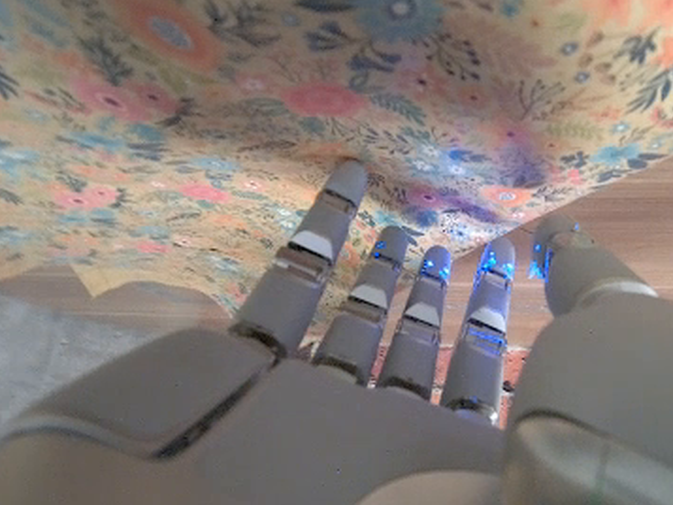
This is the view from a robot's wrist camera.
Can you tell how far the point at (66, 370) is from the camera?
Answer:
693 mm
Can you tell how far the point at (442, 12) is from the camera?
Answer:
100 mm
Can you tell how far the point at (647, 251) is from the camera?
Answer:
254 mm
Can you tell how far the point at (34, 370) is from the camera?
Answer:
651 mm
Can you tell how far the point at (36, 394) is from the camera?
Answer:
656 mm
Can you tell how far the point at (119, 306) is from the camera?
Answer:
616 mm
